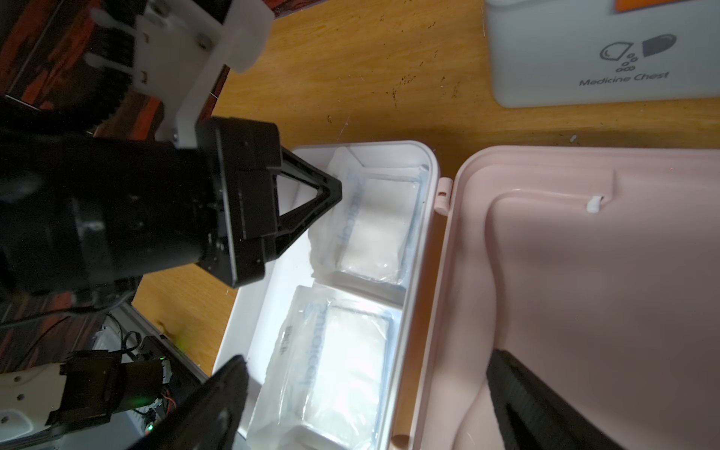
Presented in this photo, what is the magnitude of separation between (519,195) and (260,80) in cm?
60.0

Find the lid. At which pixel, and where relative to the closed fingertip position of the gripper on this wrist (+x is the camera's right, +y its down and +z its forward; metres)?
(584, 273), offset (0.127, -0.024, 0.051)

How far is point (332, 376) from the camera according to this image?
0.18m

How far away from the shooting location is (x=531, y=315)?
0.15 m

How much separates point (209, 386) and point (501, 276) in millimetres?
161

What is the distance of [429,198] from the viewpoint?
0.17 meters

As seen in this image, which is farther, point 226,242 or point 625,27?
point 625,27

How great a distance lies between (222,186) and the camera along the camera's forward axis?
103mm

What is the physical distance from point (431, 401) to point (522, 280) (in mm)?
89

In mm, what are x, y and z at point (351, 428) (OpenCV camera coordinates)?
(-9, 126, 165)

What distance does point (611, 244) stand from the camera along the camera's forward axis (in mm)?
144

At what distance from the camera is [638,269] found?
0.14m

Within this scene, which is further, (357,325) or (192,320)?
(192,320)

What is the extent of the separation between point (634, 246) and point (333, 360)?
196mm

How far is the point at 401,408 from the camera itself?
15.0 centimetres

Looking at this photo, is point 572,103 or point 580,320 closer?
point 580,320

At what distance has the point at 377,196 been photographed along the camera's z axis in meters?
0.21

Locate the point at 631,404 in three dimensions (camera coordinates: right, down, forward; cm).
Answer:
(13.3, 8.5, 12.5)
